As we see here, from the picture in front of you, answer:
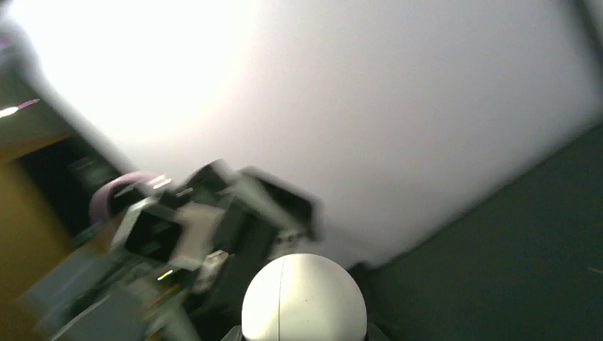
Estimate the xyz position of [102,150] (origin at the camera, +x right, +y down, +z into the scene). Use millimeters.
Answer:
(-450, -49, 702)

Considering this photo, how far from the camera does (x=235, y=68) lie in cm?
65.2

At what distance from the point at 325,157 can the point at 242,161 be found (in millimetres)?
193

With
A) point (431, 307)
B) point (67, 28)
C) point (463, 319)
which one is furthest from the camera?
point (67, 28)

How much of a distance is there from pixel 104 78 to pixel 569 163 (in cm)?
97.5

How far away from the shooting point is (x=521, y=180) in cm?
66.7

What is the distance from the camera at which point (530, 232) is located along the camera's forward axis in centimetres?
55.2

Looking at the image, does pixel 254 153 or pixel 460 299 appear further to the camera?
pixel 254 153

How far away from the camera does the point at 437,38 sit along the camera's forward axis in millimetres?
666

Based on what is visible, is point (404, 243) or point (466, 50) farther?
point (404, 243)

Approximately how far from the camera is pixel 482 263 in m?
0.567

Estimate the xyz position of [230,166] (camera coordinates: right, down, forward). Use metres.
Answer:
(-0.155, -0.011, 0.709)

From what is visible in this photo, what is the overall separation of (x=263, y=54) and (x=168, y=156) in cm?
31.0

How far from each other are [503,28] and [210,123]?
2.223 feet

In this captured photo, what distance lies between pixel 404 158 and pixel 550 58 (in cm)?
39.8

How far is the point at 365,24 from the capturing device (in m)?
0.647

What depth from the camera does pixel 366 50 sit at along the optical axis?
66.1cm

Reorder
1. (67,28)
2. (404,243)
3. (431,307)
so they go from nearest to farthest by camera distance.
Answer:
(431,307), (67,28), (404,243)

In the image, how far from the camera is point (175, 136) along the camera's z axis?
0.683 m

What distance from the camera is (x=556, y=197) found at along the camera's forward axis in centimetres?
57.7

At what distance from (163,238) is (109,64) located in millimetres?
561

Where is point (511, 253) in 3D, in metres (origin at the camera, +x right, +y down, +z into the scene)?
(0.382, 0.148, 0.545)
